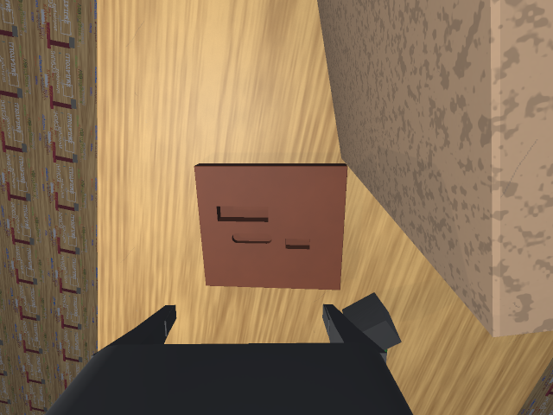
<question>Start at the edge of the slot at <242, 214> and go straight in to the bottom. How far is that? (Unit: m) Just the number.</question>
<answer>0.012</answer>
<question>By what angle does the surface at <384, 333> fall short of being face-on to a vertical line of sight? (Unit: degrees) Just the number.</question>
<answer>0</answer>
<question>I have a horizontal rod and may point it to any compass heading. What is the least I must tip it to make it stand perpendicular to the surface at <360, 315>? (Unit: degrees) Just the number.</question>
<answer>0</answer>
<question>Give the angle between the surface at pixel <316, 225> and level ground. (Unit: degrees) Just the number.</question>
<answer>0</answer>
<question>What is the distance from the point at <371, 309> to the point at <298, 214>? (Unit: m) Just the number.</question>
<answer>0.119</answer>
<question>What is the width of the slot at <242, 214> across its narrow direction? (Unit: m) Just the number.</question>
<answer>0.015</answer>
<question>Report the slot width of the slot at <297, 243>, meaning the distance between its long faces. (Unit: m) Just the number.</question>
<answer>0.011</answer>
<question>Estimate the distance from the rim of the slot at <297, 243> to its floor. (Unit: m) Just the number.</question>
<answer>0.009</answer>
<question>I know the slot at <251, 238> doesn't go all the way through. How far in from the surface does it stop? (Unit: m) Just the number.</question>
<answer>0.005</answer>
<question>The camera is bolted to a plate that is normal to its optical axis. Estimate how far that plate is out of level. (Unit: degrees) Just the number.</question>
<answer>19</answer>
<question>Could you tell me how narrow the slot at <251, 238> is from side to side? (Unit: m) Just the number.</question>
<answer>0.010</answer>
